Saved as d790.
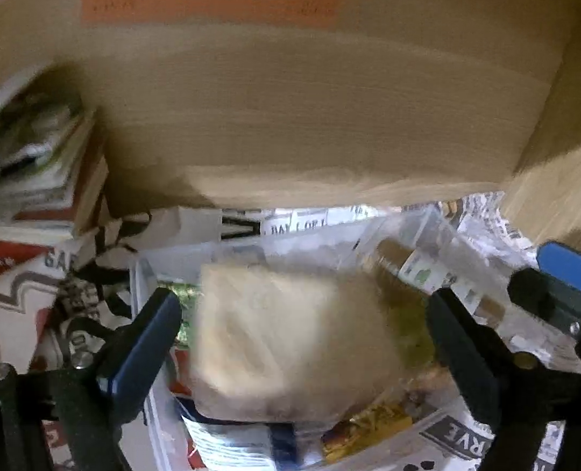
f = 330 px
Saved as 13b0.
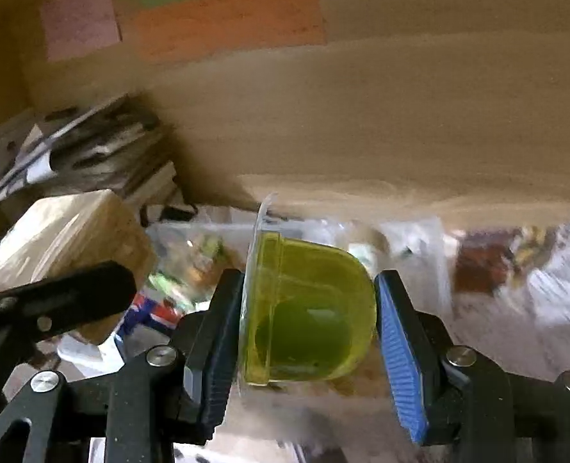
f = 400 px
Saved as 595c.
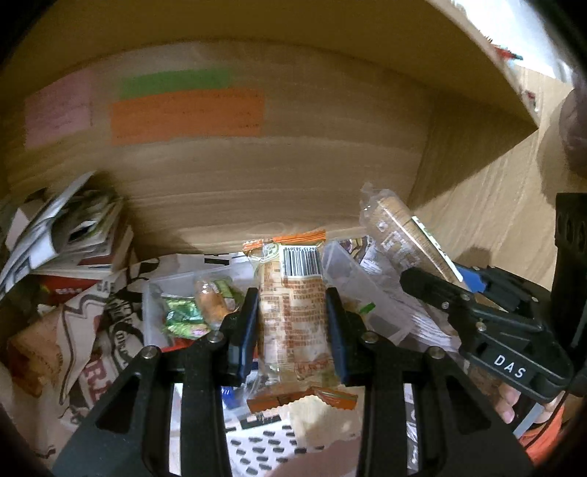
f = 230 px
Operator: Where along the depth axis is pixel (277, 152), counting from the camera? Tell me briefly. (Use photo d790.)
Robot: The range from the camera to pixel (277, 152) is 30.4 cm.
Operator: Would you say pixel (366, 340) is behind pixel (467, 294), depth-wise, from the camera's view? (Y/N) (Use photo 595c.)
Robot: N
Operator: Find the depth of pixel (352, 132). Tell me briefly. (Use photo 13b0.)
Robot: The camera is separated from pixel (352, 132) by 35.5 cm.
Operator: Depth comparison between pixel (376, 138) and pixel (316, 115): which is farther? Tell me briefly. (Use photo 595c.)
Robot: Between pixel (376, 138) and pixel (316, 115), the object deeper in the scene is pixel (376, 138).
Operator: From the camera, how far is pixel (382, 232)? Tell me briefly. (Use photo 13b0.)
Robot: Pixel (382, 232) is at a depth of 29.8 cm.
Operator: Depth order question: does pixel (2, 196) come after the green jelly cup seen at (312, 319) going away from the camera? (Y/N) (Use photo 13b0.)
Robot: Y
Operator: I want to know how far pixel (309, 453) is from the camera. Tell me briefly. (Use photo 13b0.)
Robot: The distance between the lens and pixel (309, 453) is 22.6 cm.
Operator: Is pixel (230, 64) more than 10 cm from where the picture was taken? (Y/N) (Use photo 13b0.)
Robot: Y
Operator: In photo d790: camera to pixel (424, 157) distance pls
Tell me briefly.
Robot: In camera coordinates, pixel (424, 157) has a depth of 34.6 cm.
